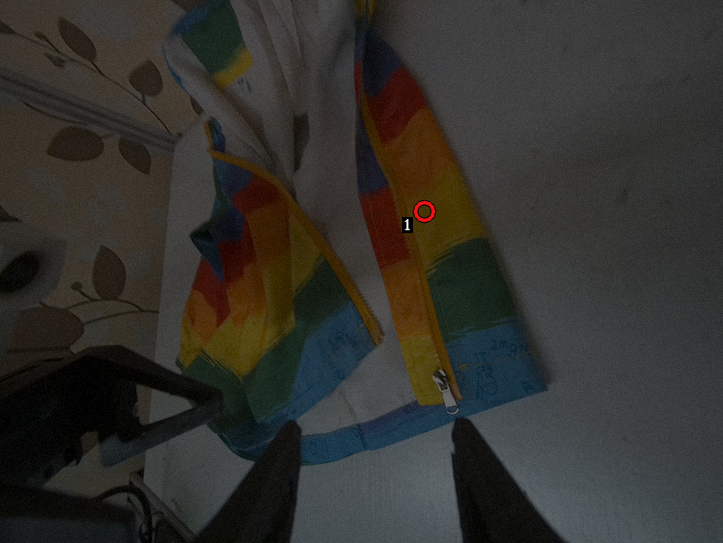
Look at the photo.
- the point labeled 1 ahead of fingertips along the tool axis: 17.1 cm
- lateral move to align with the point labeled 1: right: 4.2 cm
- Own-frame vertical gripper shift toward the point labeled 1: up
